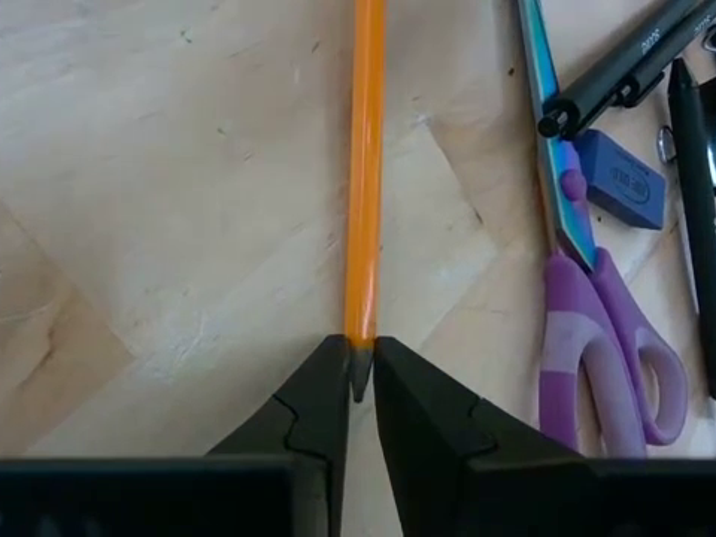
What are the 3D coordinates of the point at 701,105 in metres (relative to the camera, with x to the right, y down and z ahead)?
(0.135, -0.065, 0.202)

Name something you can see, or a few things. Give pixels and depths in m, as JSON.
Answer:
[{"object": "purple-handled scissors", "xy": [603, 334], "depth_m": 0.151}]

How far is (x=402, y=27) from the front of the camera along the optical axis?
0.426 ft

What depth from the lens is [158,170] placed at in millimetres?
94

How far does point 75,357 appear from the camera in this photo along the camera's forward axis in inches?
3.30

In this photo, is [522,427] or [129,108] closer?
[522,427]

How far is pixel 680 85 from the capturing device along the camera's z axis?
198 mm

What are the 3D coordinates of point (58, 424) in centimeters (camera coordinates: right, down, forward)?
(-5.4, 2.8, 8.2)

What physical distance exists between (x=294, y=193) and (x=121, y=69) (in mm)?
43

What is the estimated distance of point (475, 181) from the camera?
141mm

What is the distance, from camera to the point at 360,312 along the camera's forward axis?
0.112 metres

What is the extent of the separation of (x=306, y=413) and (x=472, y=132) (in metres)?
0.103

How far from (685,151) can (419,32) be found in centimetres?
13.0

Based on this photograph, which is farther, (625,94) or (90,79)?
(625,94)

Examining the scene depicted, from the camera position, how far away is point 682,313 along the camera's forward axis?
19.9cm

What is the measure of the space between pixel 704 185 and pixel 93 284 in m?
0.218

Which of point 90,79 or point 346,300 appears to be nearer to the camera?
point 90,79

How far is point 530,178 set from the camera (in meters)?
0.155
